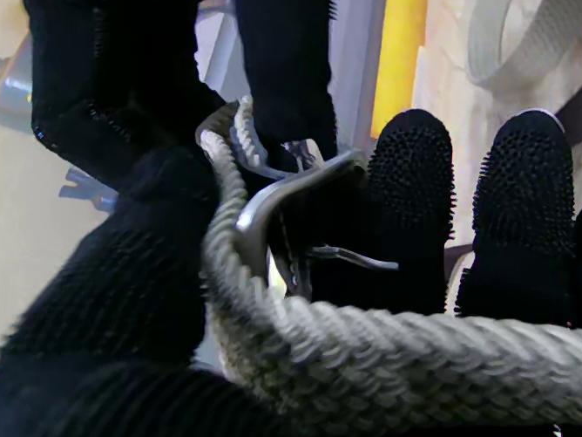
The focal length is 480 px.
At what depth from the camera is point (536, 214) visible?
0.291 ft

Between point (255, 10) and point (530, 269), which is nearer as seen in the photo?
point (530, 269)

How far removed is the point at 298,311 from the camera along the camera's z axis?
0.080 m

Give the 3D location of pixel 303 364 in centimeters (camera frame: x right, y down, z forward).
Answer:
(0.2, 2.3, 7.8)

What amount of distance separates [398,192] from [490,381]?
4.4 cm

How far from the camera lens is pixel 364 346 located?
76 millimetres

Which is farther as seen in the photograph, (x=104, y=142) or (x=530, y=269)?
(x=104, y=142)

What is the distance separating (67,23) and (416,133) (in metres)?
0.091

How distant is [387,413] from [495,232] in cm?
4.1

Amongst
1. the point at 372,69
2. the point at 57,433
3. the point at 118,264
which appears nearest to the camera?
the point at 57,433

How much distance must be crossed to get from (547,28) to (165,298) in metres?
0.296

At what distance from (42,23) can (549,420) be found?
0.467 feet

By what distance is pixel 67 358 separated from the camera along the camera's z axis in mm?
63

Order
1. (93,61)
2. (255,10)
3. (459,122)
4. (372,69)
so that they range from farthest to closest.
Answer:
(372,69) > (459,122) > (93,61) > (255,10)

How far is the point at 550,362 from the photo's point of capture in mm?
70

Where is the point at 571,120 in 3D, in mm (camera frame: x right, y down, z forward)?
(156, -54, 243)

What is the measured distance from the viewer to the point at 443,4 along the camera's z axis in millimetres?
557

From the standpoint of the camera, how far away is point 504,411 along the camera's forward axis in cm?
7.5

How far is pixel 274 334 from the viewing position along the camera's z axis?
3.12 inches

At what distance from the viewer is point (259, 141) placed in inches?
4.72

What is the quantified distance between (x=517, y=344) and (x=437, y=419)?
0.019 m

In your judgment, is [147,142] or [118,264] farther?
[147,142]

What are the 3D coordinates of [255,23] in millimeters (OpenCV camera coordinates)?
(-8, -45, 111)
